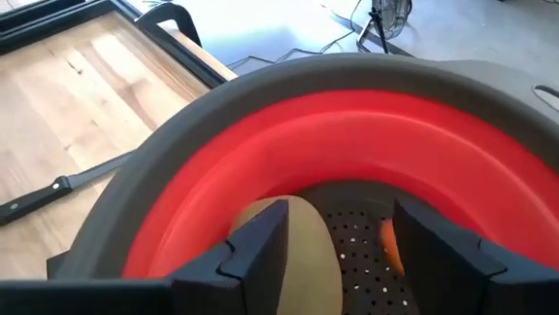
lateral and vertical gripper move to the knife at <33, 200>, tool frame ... 31.3cm left and 10.5cm down
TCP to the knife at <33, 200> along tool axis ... 19.6cm
